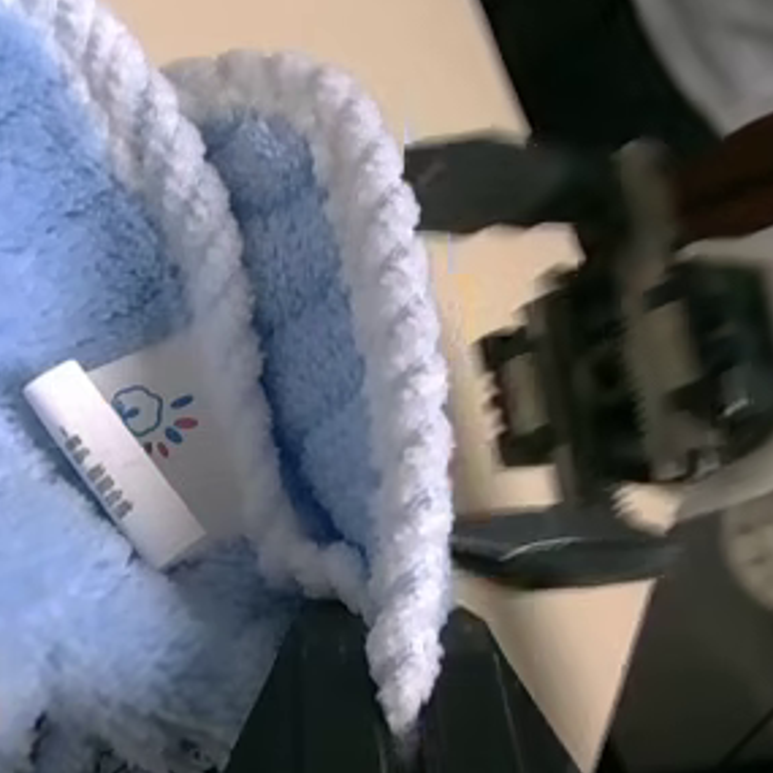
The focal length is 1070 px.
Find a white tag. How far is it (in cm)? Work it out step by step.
Pixel: (77, 416)
Edge pixels: (49, 373), (180, 556)
Size in the image = √((180 - 49)² + (556 - 373)²) = 225 px
True size ≈ 2.7 cm
Depth = focal length · true size / size in the image = 1070 · 2.7 / 225 = 12.8 cm
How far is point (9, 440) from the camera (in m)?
0.129
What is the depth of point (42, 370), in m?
0.132
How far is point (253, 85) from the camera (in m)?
0.127
